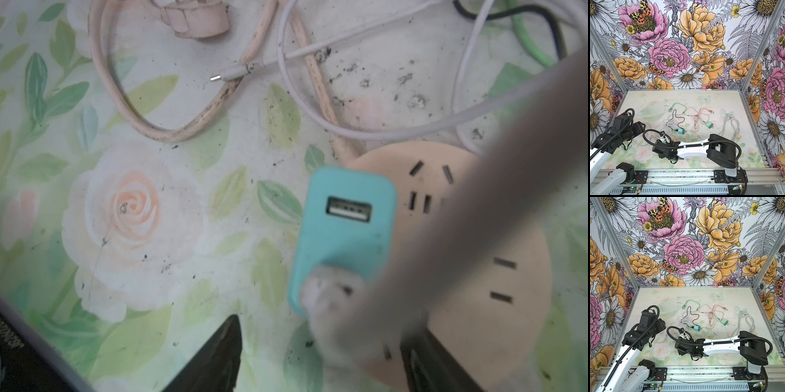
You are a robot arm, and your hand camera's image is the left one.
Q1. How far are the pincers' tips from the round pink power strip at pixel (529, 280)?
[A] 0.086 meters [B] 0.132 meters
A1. A

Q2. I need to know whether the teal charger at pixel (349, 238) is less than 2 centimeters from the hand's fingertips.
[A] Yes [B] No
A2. B

